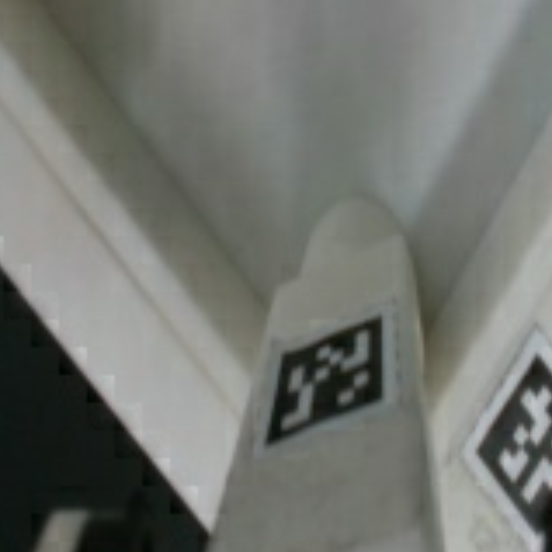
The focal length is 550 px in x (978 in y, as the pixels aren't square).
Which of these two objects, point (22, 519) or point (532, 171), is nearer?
point (532, 171)

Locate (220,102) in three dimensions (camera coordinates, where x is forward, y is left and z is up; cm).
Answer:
(15.2, 1.5, 2.7)

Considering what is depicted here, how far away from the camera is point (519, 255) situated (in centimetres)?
12.2

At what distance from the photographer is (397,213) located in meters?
0.149

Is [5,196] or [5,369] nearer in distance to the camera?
[5,196]

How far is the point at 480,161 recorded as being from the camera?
0.143 meters

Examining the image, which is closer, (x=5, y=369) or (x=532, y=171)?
(x=532, y=171)

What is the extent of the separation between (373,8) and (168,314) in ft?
0.224

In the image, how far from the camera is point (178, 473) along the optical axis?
14.7 centimetres

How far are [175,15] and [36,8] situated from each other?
0.037 metres

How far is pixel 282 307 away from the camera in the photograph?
0.123 meters

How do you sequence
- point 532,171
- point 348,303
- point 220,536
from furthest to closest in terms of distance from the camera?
point 532,171 > point 348,303 > point 220,536

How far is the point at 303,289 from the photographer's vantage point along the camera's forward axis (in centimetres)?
12.4

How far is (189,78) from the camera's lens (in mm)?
152

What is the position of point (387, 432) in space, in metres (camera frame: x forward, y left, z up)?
(0.080, -0.016, -0.013)

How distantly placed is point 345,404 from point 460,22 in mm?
77

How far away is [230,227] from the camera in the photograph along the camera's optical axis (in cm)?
15.9

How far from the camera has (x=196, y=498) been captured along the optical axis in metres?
0.147

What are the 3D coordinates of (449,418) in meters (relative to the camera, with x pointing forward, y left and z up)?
(0.131, -0.042, -0.019)

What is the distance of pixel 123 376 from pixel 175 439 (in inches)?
0.63

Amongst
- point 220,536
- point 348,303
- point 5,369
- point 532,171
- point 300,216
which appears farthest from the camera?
point 5,369

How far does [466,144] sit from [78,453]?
5.25 inches
